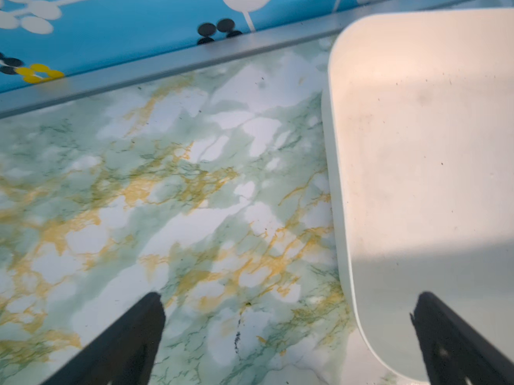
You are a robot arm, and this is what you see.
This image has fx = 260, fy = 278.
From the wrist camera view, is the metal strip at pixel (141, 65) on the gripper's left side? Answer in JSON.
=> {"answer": true}
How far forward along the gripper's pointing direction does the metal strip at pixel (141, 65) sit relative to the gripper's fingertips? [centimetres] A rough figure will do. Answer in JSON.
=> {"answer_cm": 23}
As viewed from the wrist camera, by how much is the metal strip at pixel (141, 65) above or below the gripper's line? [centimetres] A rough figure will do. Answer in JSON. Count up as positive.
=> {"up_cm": 5}
